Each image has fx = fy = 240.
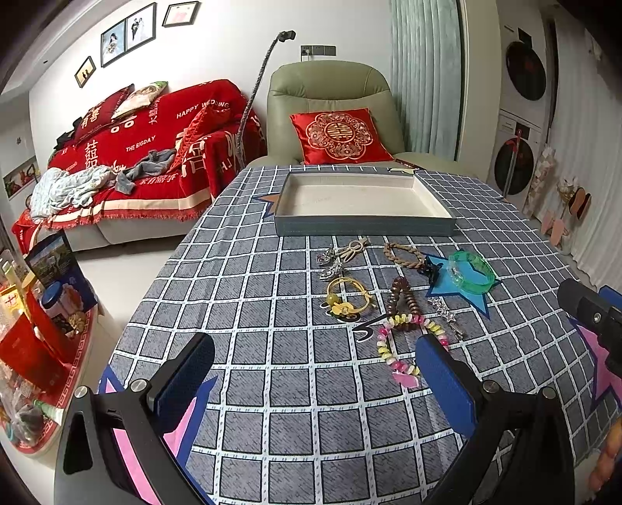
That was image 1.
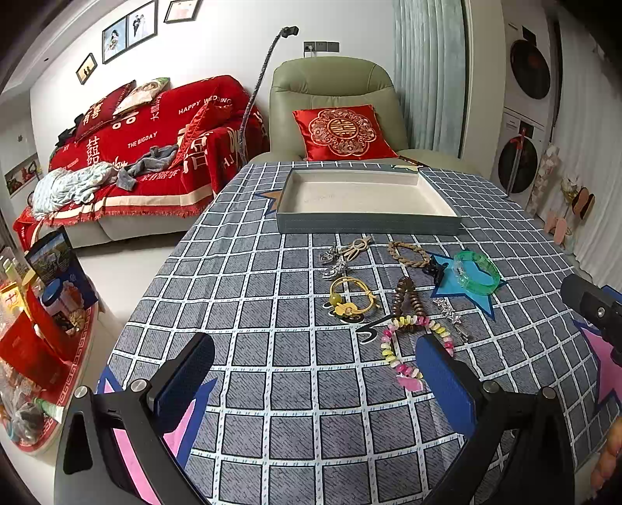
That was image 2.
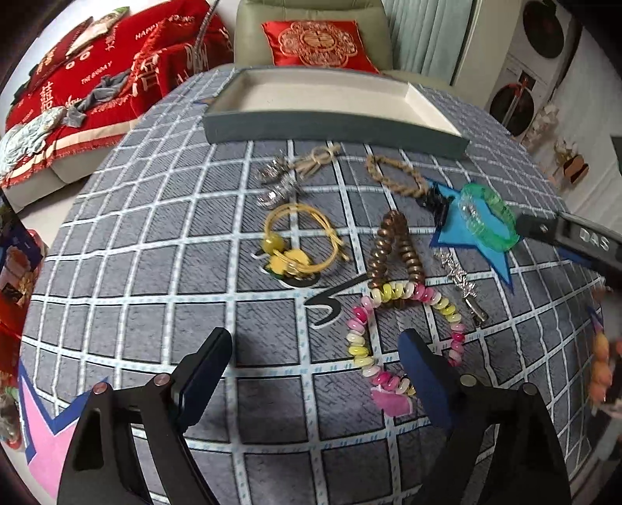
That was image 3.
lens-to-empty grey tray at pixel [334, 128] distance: 206 mm.
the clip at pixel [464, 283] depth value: 148 mm.
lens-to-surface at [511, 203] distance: 211 mm.
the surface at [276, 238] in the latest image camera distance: 144 mm.
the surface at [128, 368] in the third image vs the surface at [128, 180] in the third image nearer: The surface at [128, 368] in the third image.
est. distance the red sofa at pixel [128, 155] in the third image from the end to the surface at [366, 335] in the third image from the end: 2041 mm.
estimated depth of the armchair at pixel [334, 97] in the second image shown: 1094 mm.
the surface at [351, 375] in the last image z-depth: 115 mm.
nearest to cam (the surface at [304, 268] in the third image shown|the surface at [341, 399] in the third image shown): The surface at [341, 399] in the third image shown.
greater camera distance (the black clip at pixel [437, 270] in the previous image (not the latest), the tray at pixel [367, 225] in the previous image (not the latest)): The tray.
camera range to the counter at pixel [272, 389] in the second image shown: 183 mm.
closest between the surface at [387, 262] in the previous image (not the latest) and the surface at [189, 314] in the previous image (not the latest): The surface at [189, 314] in the previous image (not the latest).
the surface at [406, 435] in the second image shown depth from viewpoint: 143 mm.
